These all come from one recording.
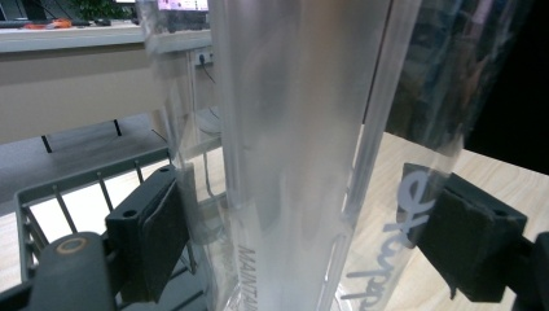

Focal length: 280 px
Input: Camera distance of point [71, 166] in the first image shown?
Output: 1.68 metres
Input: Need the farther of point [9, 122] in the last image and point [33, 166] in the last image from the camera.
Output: point [33, 166] in the last image
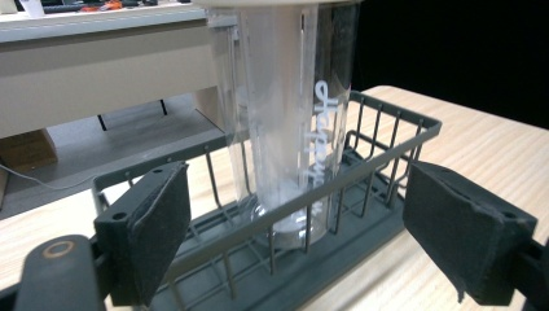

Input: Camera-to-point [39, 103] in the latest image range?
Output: 1.21 metres
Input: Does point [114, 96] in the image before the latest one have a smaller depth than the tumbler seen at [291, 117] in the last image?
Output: no
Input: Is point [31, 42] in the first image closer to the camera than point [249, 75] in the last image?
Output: no
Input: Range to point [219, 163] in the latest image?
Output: 0.37 metres
